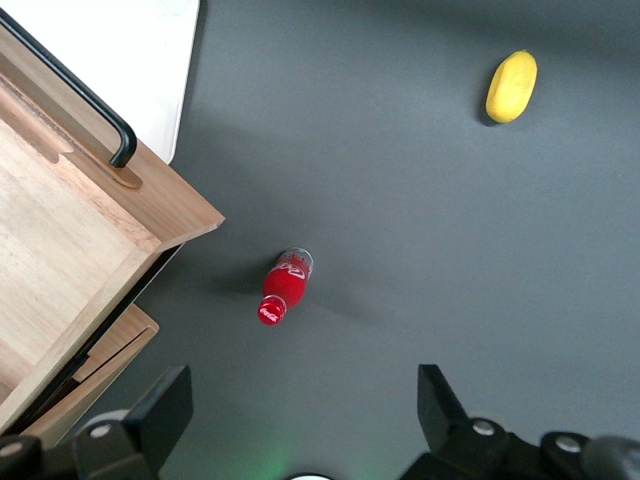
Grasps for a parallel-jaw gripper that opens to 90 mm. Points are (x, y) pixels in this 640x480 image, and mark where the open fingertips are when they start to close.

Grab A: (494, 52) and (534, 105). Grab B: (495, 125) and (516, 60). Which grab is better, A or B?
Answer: A

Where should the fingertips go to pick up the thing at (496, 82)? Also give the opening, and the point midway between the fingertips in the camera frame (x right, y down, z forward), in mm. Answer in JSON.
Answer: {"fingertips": [[480, 70], [535, 103]], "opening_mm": 85, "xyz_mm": [239, -200, 499]}

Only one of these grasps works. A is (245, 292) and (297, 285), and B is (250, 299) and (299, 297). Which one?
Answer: B

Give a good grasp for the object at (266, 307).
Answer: [[255, 294], [295, 312]]

